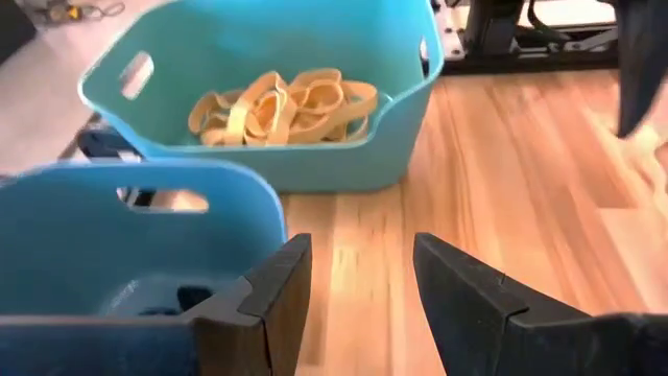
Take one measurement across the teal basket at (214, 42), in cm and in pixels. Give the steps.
True span ≈ 24.9 cm
Edge pixels: (81, 96), (428, 96)
Span in the image = 428 − 81 = 347 px
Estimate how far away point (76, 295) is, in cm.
24.0
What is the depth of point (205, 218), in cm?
22.0
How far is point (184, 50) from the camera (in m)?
0.364
